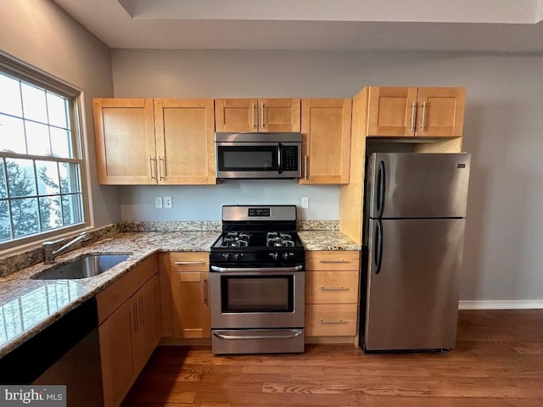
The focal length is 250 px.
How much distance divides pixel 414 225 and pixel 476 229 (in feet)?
4.22

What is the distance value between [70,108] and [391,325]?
10.5 feet

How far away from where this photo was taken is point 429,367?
1.95 metres

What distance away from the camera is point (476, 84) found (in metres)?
2.49

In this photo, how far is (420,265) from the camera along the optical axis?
1978 mm

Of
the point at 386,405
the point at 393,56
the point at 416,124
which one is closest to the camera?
the point at 386,405

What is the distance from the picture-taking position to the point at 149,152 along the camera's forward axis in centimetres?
229

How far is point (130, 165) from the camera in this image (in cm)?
231

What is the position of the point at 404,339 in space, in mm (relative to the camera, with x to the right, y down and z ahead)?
(1090, 1118, 2047)

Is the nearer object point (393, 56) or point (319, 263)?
point (319, 263)

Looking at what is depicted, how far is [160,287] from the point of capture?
207cm

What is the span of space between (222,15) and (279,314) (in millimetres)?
2396

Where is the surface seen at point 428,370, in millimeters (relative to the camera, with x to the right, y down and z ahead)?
(1205, 1290, 1920)

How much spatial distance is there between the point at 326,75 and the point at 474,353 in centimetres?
282

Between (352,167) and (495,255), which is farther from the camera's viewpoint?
(495,255)

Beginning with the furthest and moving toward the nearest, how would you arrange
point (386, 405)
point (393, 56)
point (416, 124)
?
point (393, 56) → point (416, 124) → point (386, 405)

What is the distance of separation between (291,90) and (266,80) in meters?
0.26

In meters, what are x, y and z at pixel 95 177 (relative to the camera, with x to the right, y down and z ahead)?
(-1.60, -0.24, 2.27)

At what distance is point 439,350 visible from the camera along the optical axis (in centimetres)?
210

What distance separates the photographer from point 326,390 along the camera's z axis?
1744 millimetres

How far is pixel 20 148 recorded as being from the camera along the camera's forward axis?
5.38ft

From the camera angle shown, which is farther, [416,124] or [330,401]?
[416,124]

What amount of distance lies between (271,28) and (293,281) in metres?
2.07
